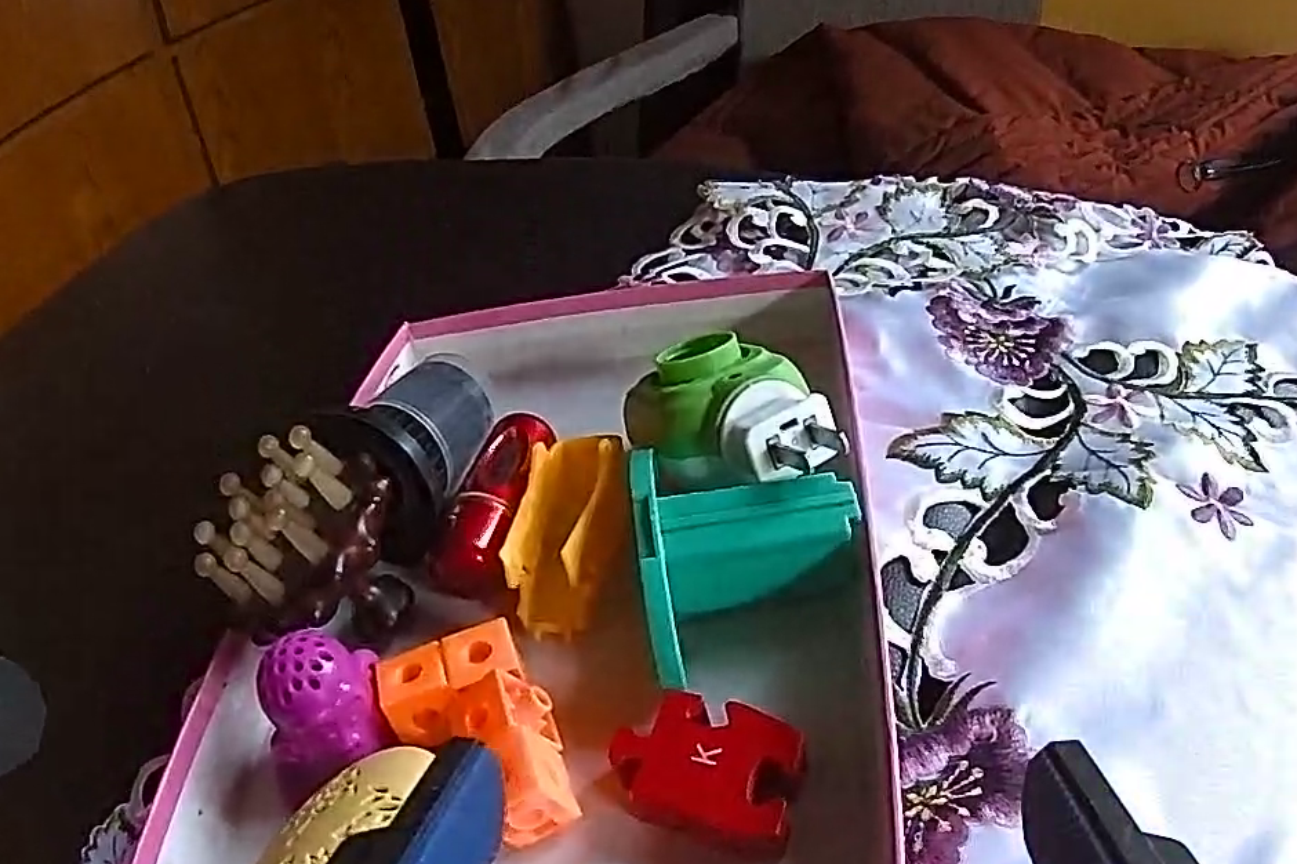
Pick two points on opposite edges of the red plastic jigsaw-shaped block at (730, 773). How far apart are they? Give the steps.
Real size ~ 4.6 cm
Endpoints: (613, 736), (795, 794)
Size in the image = sqrt((795 - 613)**2 + (794 - 736)**2) = 191 px
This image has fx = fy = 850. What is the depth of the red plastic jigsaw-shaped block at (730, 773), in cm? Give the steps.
Distance = focal length * real size / size in the image = 850 * 4.6 / 191 = 20.5 cm
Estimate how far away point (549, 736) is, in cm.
20.7
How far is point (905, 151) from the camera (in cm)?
61.0
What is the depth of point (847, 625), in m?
0.23
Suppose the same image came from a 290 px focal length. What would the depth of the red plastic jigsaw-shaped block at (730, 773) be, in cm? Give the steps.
Distance = focal length * real size / size in the image = 290 * 4.6 / 191 = 7.0 cm
